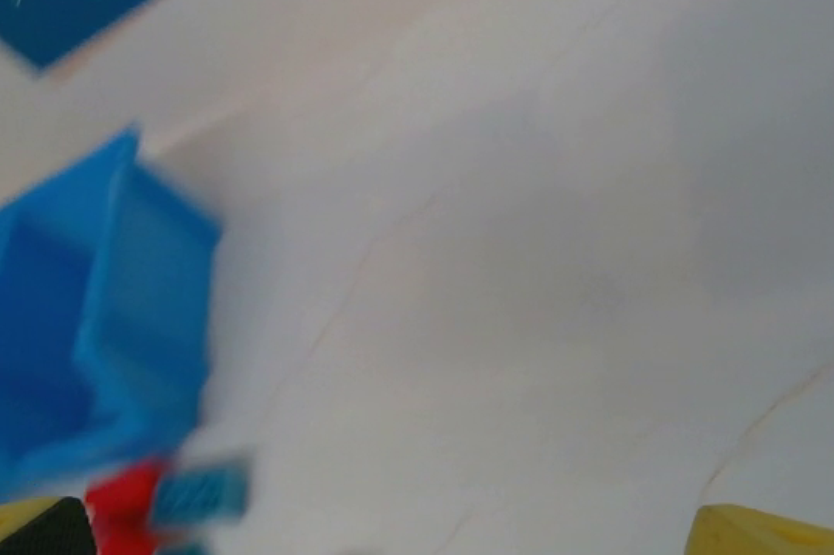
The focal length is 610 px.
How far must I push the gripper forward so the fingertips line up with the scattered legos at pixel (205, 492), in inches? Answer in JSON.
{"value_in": 9.2}
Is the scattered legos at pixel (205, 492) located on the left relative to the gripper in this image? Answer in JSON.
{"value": true}
